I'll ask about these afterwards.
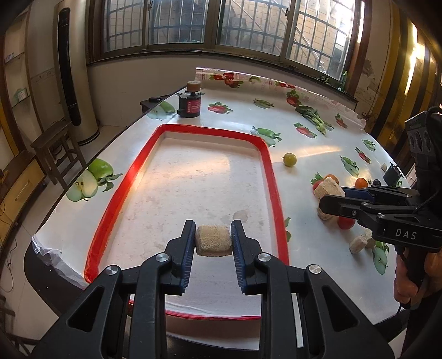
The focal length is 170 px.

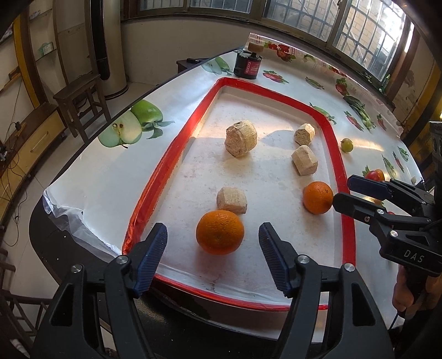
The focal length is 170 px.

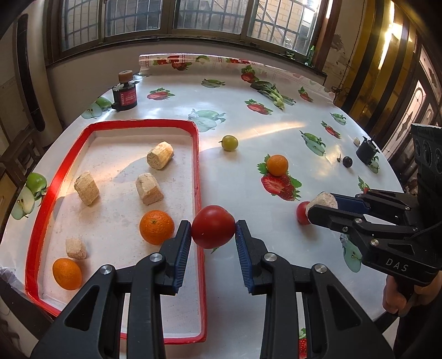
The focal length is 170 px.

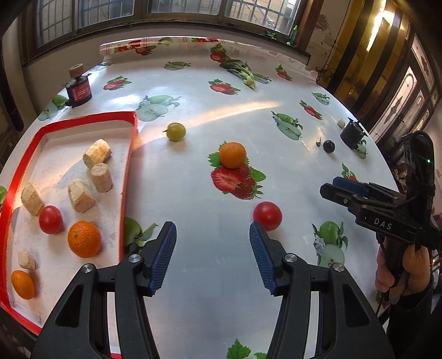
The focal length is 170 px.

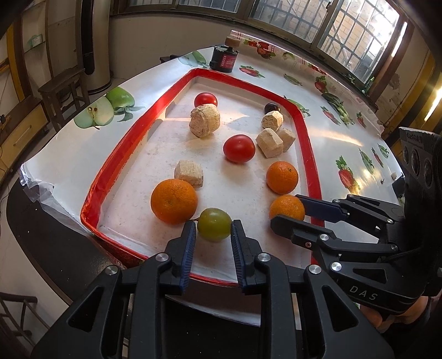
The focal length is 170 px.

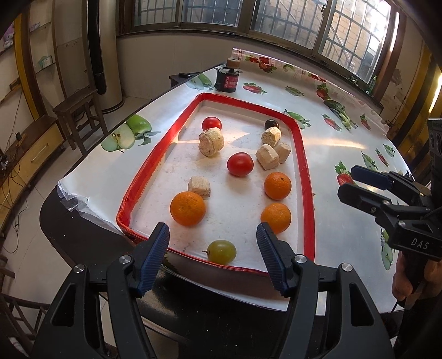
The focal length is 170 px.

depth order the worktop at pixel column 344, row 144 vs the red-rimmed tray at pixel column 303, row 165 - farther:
The worktop
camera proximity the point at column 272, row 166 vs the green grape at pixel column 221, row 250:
The green grape at pixel column 221, row 250
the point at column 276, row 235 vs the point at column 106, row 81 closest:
The point at column 276, row 235
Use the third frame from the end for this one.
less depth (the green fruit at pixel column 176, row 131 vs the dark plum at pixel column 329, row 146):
The green fruit
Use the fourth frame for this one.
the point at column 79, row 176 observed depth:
17 cm
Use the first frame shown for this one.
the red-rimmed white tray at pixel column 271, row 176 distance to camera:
25 cm
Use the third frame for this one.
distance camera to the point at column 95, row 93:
122 cm
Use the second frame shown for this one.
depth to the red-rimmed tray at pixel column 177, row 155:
16 cm
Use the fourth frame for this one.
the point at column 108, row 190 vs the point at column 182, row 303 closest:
The point at column 182, row 303
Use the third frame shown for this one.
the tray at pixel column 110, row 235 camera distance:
16 cm
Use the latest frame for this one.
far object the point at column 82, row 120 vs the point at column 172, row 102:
The point at column 82, row 120
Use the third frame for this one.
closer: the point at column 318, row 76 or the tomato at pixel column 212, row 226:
The tomato at pixel column 212, row 226
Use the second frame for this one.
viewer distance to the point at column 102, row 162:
16 cm
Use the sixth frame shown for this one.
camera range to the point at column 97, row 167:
20 cm
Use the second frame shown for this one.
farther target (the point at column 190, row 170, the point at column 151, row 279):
The point at column 190, row 170
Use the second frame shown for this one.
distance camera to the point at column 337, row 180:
18 cm
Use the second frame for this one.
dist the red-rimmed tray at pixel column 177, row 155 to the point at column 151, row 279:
12 cm
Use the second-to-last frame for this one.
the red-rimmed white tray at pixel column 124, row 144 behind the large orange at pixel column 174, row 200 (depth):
2 cm
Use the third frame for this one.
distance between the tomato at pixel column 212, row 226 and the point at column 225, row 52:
139 cm
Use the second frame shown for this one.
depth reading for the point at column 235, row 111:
25 cm
